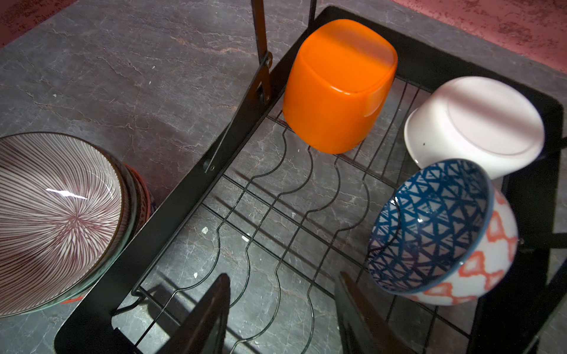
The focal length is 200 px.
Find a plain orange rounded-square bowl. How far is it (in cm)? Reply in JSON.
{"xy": [345, 64], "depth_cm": 17.9}
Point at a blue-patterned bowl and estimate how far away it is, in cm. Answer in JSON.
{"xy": [424, 245], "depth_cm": 19.8}
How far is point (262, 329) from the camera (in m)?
0.193
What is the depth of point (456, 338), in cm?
18.0
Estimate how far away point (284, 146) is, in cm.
26.2
